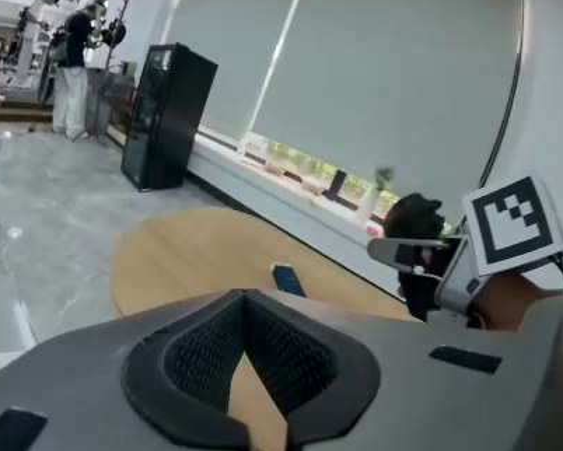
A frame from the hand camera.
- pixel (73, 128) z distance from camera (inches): 53.8
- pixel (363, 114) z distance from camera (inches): 50.5
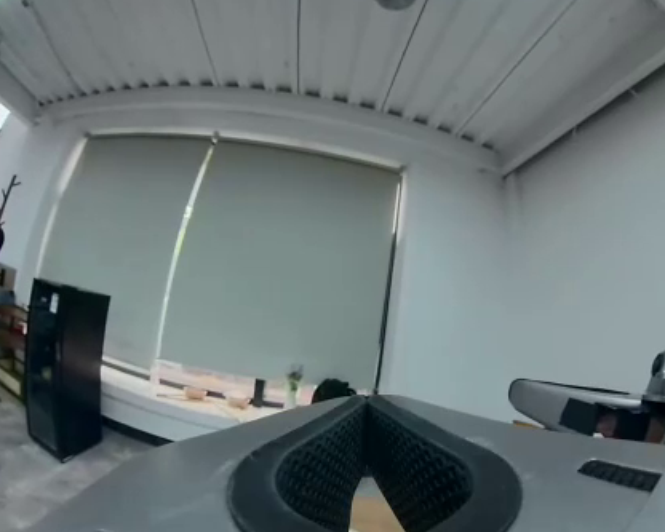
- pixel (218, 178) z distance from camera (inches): 75.3
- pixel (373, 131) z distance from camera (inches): 71.4
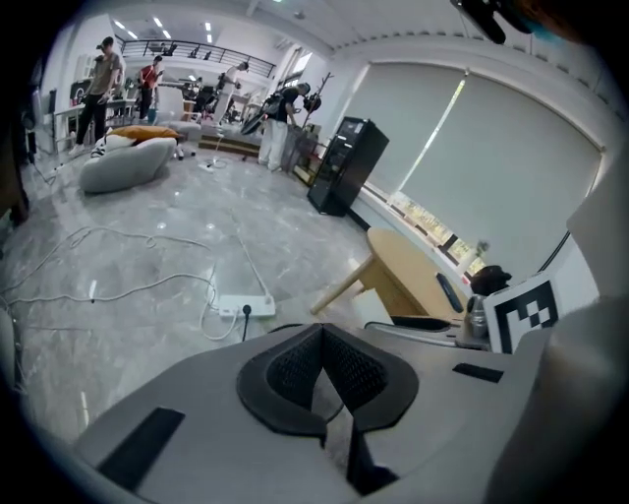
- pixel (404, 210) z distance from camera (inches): 64.8
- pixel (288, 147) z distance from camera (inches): 83.3
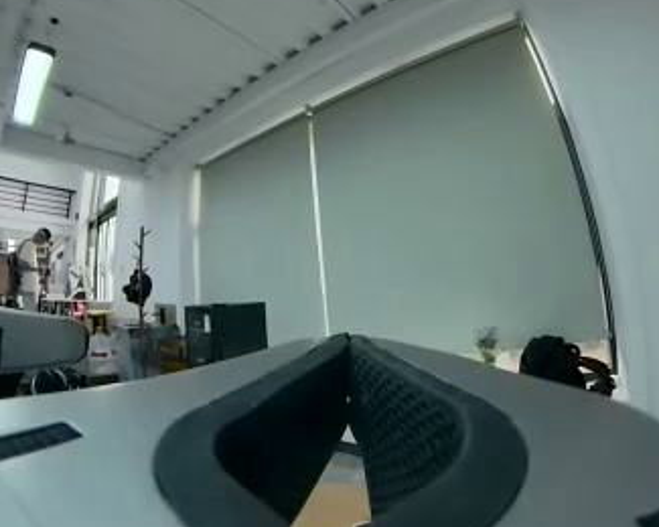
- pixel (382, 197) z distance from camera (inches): 75.8
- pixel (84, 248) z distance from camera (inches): 253.5
